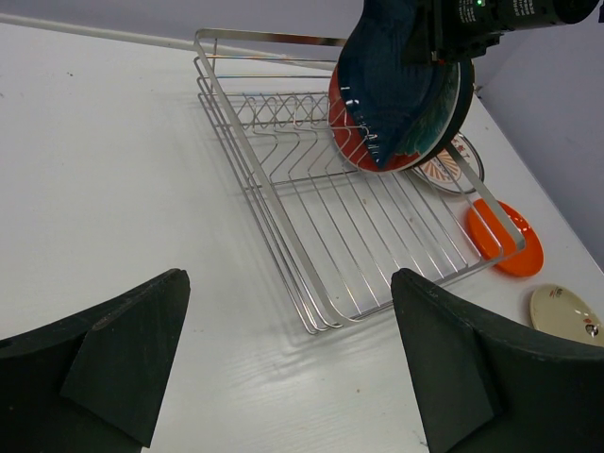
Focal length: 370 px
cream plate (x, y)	(566, 313)
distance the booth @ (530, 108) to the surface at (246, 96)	no booth in view
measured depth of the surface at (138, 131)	47.0 cm
